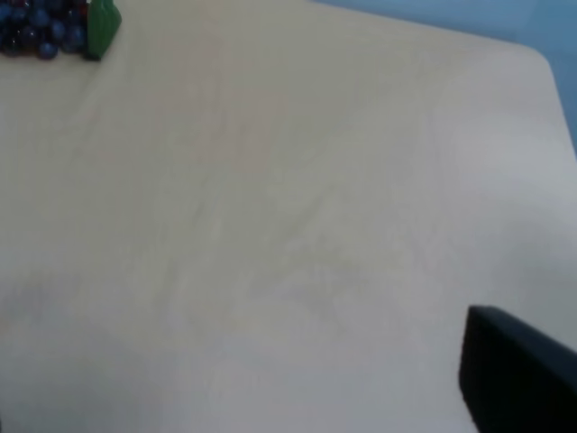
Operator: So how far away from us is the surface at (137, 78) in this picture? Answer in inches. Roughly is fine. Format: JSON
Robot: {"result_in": 19}
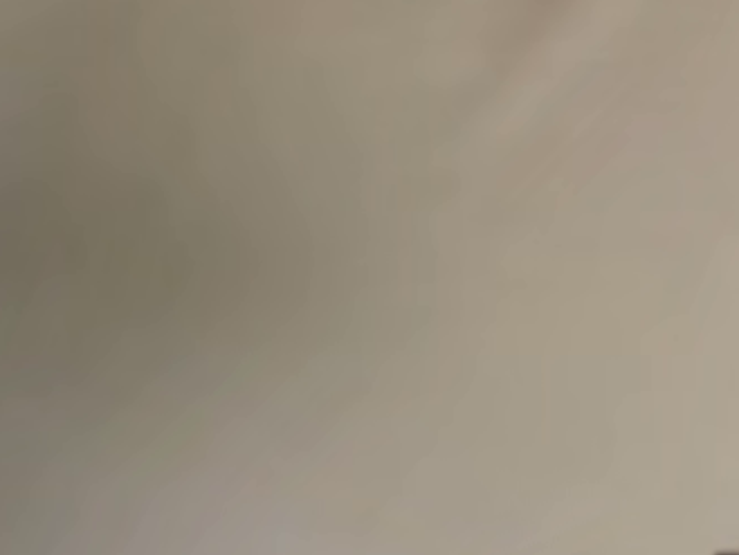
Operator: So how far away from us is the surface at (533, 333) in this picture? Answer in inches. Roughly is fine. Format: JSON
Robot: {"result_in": 15}
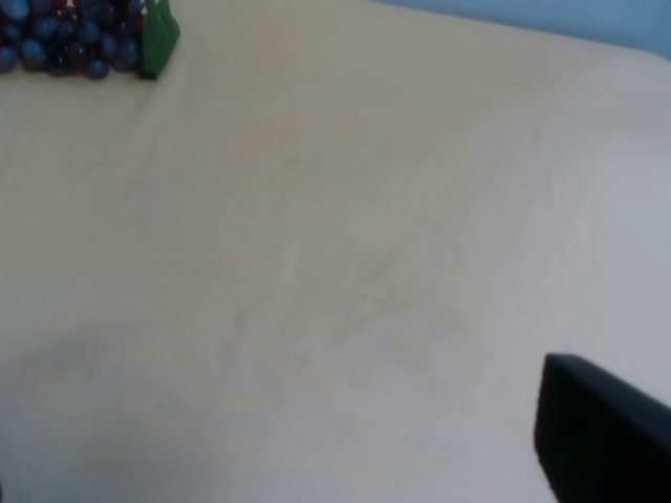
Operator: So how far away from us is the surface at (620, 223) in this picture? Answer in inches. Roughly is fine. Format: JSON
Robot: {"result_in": 19}
